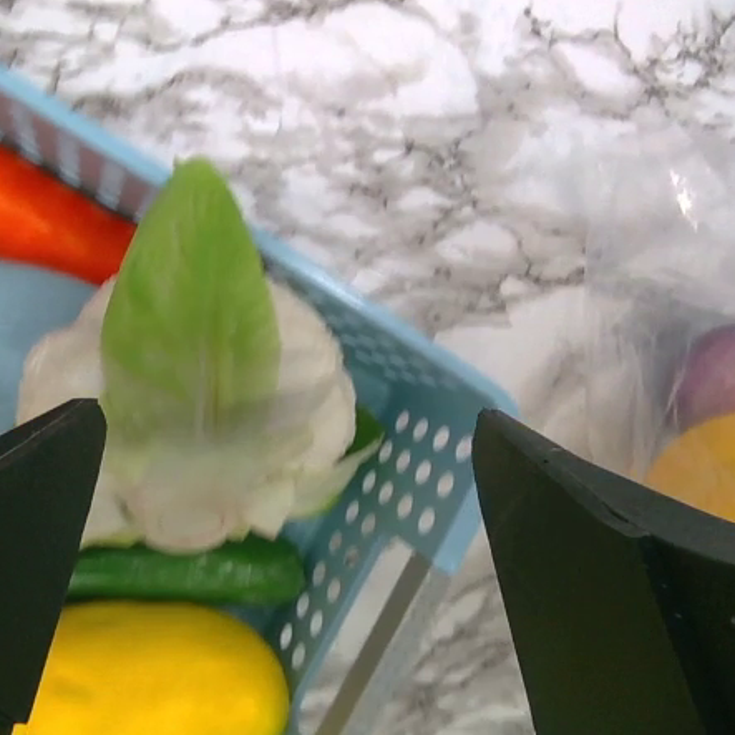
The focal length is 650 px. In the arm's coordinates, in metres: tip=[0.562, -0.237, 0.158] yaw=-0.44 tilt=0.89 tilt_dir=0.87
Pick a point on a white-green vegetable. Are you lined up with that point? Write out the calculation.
White-green vegetable: pixel (218, 379)
Where the gripper would land if it went straight down: (245, 407)
Gap right in the image ≈ -0.008 m
Gap up in the image ≈ 0.008 m
Image right, in the arm's axes = (cos(yaw), sin(yaw)) = (cos(-0.44), sin(-0.44)) = (0.905, -0.426)
Image up, in the arm's axes = (-sin(yaw), cos(yaw)) = (0.426, 0.905)
Move = gap right * image right + gap up * image up = -0.008 * (0.905, -0.426) + 0.008 * (0.426, 0.905) = (-0.004, 0.011) m
New position = tip + move = (0.562, -0.237) + (-0.004, 0.011) = (0.558, -0.226) m
Length of the move = sqrt((-0.004)^2 + 0.011^2) = 0.012 m
Lined up (within 0.02 m)? 0.012 < 0.02, so yes
